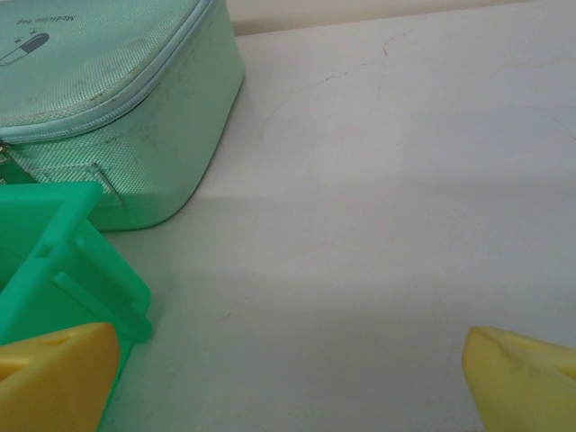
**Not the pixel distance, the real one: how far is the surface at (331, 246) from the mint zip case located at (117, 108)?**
About 13.2 cm.

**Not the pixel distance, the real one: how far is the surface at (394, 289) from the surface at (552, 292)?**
About 7.0 cm.

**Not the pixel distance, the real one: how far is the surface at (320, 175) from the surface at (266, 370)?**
About 12.8 cm.

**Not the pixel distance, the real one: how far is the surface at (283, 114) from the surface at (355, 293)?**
About 17.3 cm.

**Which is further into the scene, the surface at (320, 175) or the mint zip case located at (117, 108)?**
The surface at (320, 175).

